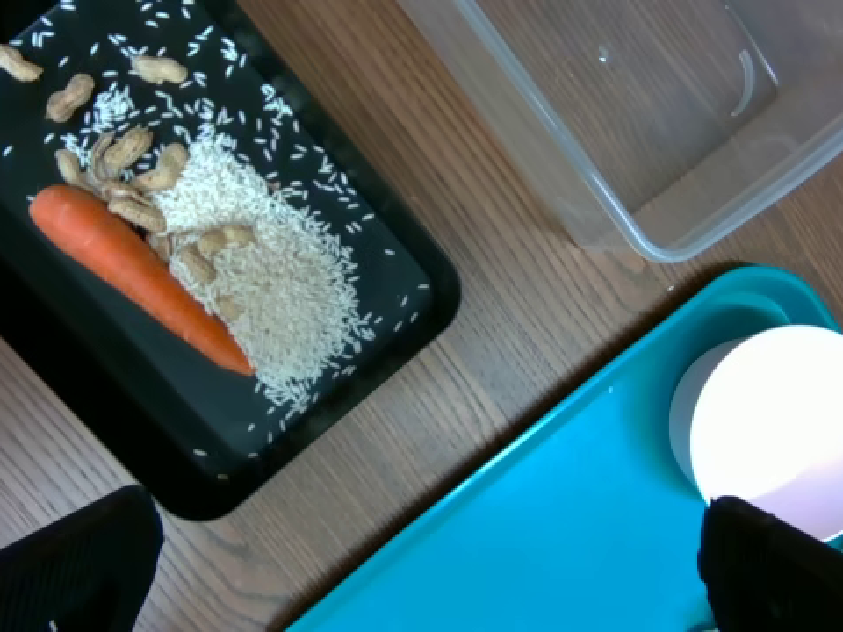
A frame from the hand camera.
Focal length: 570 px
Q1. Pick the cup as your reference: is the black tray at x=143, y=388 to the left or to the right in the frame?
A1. Left.

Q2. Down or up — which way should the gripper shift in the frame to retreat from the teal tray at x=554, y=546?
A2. Up.

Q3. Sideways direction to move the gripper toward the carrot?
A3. Left.

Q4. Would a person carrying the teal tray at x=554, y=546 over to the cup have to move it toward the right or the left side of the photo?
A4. Right.

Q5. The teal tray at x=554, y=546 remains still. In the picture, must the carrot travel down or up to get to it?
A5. Down.

